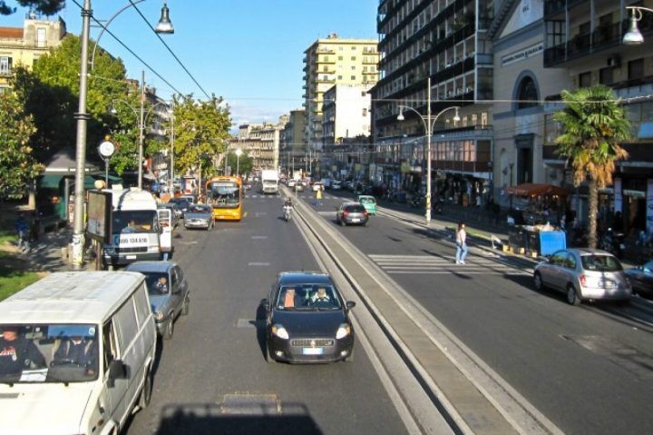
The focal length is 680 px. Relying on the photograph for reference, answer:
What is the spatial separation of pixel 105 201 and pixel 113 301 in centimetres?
987

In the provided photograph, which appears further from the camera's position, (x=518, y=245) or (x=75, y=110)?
(x=75, y=110)

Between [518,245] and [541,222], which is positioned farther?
[541,222]

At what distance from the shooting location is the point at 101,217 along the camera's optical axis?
17.6m

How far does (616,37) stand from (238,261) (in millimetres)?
23327

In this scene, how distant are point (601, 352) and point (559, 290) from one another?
21.1 feet

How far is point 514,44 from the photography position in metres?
52.5

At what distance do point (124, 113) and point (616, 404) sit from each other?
5068cm

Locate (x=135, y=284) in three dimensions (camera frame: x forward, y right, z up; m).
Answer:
(9.51, -2.67, -0.94)

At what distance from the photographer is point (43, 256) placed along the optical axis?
1040 inches

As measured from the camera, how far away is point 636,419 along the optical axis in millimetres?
9039

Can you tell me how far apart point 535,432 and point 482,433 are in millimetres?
738

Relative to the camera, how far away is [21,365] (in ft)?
23.1

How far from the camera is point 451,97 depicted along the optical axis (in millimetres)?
69375

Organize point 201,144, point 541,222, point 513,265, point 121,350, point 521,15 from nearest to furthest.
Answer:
1. point 121,350
2. point 513,265
3. point 541,222
4. point 521,15
5. point 201,144

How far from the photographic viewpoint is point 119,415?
7574 millimetres

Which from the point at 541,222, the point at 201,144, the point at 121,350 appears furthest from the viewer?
the point at 201,144

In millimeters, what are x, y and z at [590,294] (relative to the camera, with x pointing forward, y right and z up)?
(17750, 6909, -2015)

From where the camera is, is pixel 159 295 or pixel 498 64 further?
pixel 498 64

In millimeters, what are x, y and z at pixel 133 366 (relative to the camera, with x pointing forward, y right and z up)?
(8445, -2396, -1849)

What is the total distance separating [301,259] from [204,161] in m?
44.7

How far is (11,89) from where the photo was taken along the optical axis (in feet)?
175

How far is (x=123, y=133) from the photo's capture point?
56.2 metres
